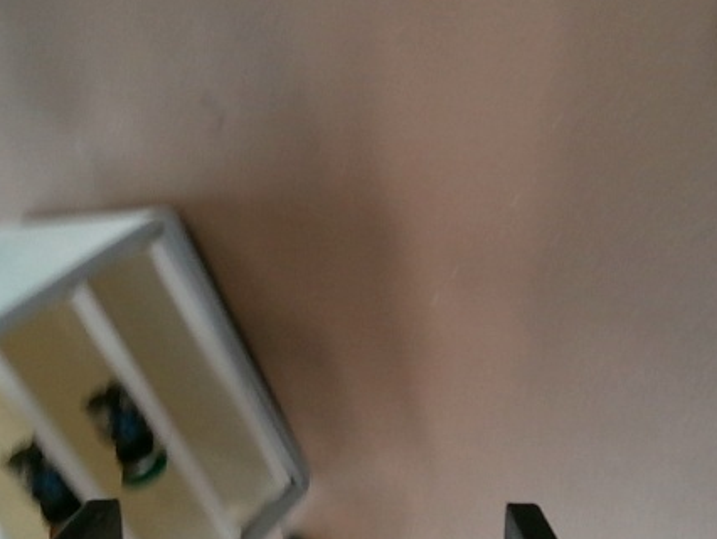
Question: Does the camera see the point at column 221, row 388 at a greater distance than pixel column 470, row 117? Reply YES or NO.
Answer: YES.

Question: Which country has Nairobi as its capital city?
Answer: Kenya

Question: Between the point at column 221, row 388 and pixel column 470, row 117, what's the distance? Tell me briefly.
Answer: The distance is about 13.3 inches.

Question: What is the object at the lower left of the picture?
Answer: It looks like a white-framed shelf or display case, seen at a tilt.

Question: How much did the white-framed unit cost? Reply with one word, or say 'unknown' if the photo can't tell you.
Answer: Unknown

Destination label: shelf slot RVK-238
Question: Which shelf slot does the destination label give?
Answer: The destination label gives shelf slot RVK-238.

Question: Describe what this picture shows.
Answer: A blurry, tilted view shows a pinkish-brown surface with a white-framed shelf unit at the lower left holding two small dark figures, and two black gripper tips at the bottom edge.

